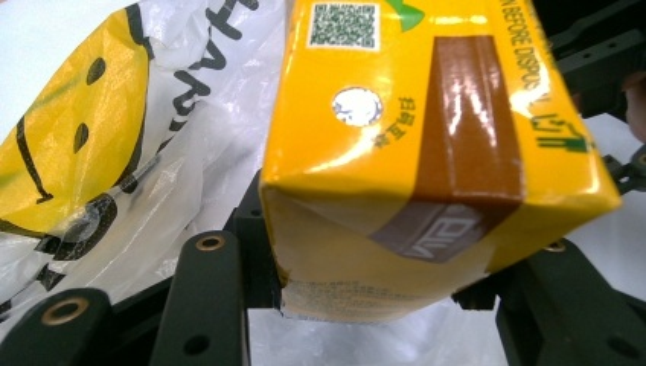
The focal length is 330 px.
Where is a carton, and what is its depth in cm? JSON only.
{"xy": [427, 153], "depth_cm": 4.7}
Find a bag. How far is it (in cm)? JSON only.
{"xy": [115, 138], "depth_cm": 13.1}
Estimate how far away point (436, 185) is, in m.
0.04
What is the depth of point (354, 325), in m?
0.17
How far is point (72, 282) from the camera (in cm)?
11.1
